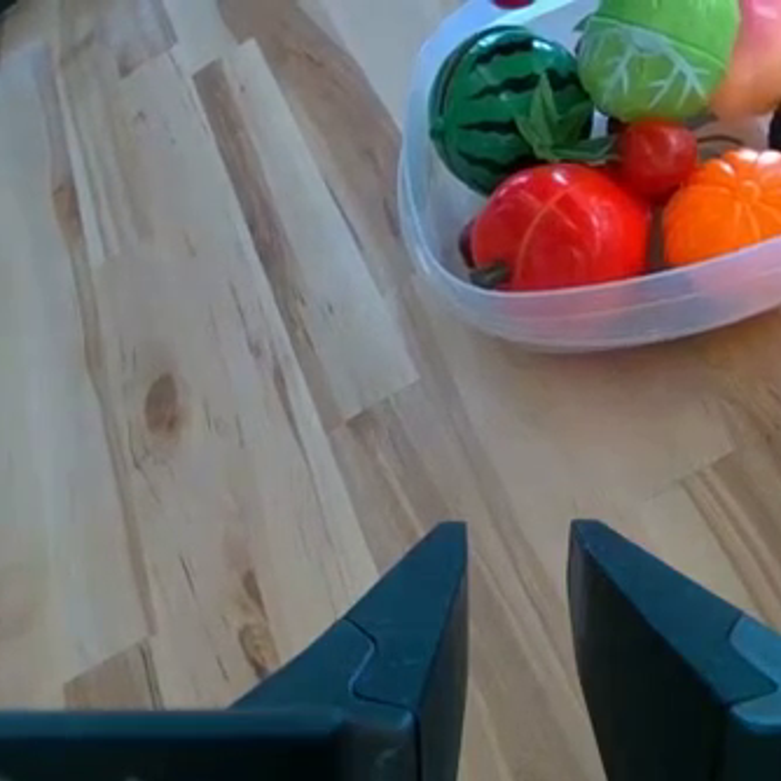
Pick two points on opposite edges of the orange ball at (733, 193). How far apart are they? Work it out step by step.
Real span: about 3.2 cm
Endpoints: (722, 157), (750, 244)
Apparent span = sqrt((750 - 722)^2 + (244 - 157)^2) = 91 px
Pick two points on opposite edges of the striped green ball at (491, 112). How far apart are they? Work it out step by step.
Real span: about 5.9 cm
Endpoints: (449, 168), (548, 41)
Apparent span = sqrt((548 - 449)^2 + (168 - 41)^2) = 161 px
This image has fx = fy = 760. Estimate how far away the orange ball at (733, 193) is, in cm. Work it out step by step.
Distance from the camera = focal length * real span / apparent span = 760 * 3.2 / 91 = 26.7 cm
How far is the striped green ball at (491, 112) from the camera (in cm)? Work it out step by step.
Distance from the camera = focal length * real span / apparent span = 760 * 5.9 / 161 = 27.9 cm
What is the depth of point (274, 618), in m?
0.276
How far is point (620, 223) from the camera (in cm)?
25.9
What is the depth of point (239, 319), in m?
0.352
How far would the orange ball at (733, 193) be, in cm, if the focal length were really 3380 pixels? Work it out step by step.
Distance from the camera = focal length * real span / apparent span = 3380 * 3.2 / 91 = 118.9 cm
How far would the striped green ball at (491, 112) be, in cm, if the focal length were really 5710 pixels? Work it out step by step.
Distance from the camera = focal length * real span / apparent span = 5710 * 5.9 / 161 = 209.2 cm
